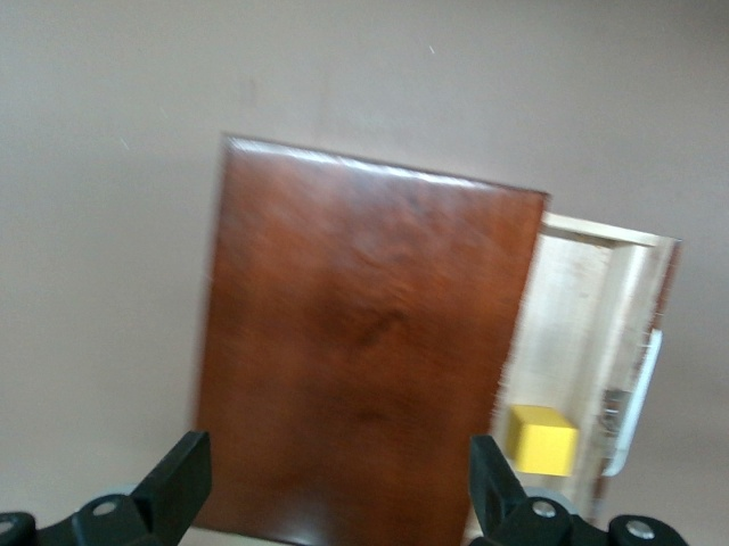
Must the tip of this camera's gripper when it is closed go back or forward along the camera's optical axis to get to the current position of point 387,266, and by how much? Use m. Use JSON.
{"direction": "forward", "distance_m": 0.188}

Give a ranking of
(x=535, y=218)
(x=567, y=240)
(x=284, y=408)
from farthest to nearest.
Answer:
(x=567, y=240) → (x=284, y=408) → (x=535, y=218)

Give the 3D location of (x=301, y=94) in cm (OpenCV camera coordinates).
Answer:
(-8.1, -22.3, 53.5)

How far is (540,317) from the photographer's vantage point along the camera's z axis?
446 millimetres

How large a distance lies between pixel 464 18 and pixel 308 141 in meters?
0.234

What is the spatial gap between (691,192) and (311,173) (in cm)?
48.5

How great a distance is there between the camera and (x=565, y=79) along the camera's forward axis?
1.716 ft

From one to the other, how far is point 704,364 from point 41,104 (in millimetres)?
908

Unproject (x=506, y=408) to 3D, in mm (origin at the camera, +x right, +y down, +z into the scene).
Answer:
(144, 137, 459)

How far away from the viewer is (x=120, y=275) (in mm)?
575

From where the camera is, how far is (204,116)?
542 millimetres

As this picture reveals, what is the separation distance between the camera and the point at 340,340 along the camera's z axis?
363 millimetres

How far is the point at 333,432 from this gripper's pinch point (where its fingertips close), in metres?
0.224

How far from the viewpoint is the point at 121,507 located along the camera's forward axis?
4.14 inches

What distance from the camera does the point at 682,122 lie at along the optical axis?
1.729ft

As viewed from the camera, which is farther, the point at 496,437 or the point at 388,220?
the point at 496,437

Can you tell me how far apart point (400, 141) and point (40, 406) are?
0.606 metres

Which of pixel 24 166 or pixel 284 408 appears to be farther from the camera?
pixel 24 166

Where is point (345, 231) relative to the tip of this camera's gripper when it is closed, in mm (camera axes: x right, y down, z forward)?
(-7, -99, 184)

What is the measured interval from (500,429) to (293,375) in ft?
0.755

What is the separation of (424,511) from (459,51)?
497 millimetres

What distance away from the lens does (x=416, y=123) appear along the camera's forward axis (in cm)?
53.6

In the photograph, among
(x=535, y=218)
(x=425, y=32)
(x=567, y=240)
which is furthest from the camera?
(x=425, y=32)

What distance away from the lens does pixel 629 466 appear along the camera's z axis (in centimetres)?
59.7

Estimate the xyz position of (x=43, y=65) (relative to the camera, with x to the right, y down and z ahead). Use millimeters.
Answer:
(-397, -261, 536)

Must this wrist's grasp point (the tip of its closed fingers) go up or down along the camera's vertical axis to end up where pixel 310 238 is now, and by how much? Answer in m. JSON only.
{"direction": "up", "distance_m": 0.094}

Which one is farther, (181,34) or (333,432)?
(181,34)
